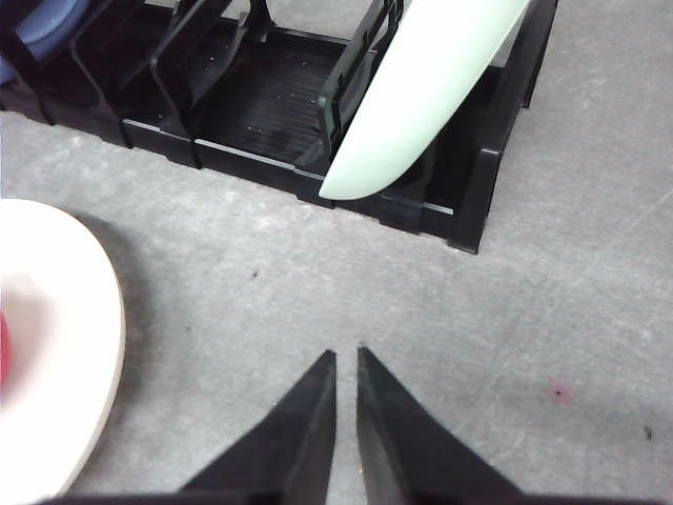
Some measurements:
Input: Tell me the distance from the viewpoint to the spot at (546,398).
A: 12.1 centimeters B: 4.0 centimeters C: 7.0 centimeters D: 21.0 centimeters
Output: D
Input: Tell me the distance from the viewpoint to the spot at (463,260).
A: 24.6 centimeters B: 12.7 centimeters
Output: A
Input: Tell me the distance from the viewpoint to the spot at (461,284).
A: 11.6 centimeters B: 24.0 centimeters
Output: B
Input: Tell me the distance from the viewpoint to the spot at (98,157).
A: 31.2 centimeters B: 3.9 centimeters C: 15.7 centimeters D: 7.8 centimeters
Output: A
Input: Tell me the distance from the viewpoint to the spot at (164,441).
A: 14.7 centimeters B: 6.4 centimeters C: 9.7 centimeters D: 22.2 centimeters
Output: D
